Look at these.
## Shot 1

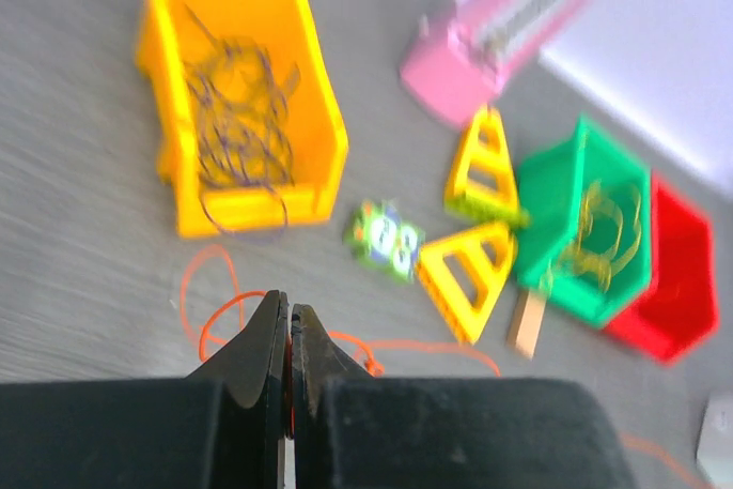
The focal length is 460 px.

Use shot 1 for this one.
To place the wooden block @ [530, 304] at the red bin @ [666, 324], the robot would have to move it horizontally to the right in the image.
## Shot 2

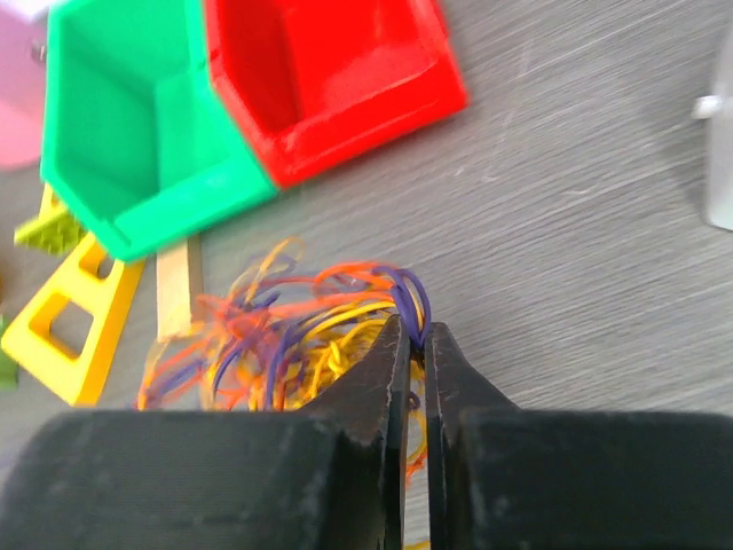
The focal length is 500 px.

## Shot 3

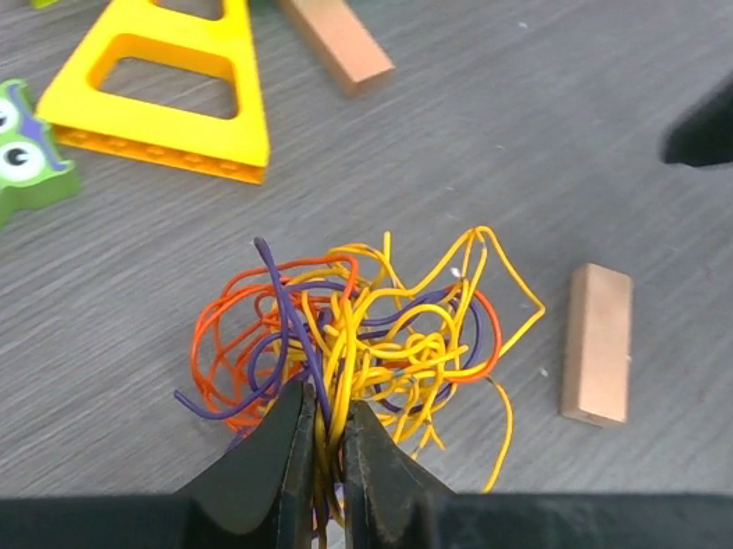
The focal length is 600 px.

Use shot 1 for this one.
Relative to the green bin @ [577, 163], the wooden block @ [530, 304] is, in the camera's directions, 4cm left, 14cm down and 1cm forward.
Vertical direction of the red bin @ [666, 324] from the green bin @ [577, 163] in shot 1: down
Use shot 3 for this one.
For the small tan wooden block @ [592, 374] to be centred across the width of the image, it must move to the left.
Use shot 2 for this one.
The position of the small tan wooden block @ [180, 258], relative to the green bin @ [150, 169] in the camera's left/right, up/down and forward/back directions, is 4cm right, 7cm down and 4cm back.
